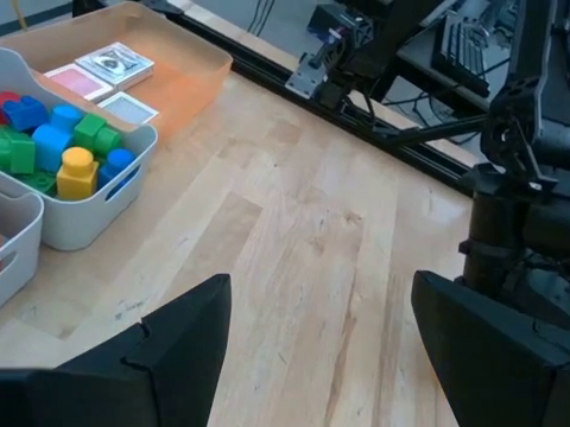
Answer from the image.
How far is the point at (536, 122) to the point at (286, 292)?
[a] 0.285 meters
[b] 0.054 meters
[c] 0.164 meters
[d] 0.094 meters
a
The point at (286, 292) further away than the point at (266, 375)?
[a] Yes
[b] No
a
For my depth test, please say which of the point at (536, 122) and the point at (141, 273) is the farther object.
[a] the point at (536, 122)
[b] the point at (141, 273)
b
what is distance of the point at (350, 64) to the camera
[a] 0.406 meters
[b] 1.024 meters
[c] 0.645 meters
c
Distance of the point at (144, 114) from the lens?
[a] 0.495 meters
[b] 0.778 meters
[c] 0.201 meters
[d] 0.315 meters
a
Distance, the point at (289, 252) to the point at (141, 273)?
[a] 0.171 meters
[b] 0.303 meters
a
Find the depth of the point at (289, 252).
[a] 1.378 meters
[b] 0.466 meters
[c] 0.801 meters
[d] 2.370 meters
b
